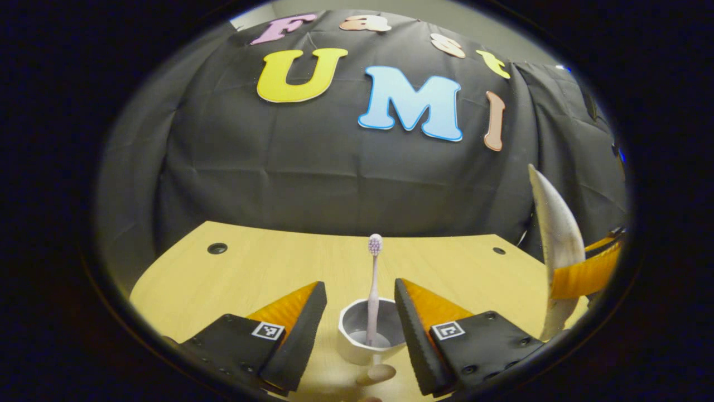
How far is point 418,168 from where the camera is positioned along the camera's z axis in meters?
0.609

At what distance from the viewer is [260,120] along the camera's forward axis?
0.512 meters

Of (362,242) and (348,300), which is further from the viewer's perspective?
(362,242)

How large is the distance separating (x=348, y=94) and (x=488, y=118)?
1.896 feet

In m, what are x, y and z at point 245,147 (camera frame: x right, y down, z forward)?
(-0.417, -0.245, 0.530)

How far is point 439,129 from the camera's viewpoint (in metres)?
0.573

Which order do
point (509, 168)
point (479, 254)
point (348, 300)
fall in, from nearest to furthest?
point (348, 300) < point (479, 254) < point (509, 168)

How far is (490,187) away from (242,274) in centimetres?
91.9

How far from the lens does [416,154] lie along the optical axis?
596 millimetres

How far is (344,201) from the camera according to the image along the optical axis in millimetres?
611

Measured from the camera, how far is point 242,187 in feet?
1.851

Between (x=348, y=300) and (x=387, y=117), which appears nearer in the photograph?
(x=348, y=300)

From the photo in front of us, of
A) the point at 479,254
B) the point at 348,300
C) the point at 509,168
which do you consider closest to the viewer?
the point at 348,300

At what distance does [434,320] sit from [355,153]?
0.576 meters

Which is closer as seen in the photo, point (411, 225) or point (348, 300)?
point (348, 300)

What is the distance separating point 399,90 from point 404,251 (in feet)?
2.096

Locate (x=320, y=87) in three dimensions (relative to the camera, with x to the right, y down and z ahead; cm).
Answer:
(-14.0, -49.0, 50.6)

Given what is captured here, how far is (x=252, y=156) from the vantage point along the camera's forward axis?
1.782ft

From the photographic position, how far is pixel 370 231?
644 mm

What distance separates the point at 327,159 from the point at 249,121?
0.358 meters

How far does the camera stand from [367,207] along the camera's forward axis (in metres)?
0.623

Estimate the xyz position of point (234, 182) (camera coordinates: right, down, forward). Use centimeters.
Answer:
(-47.5, -10.3, 55.5)

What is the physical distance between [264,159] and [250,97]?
312 mm
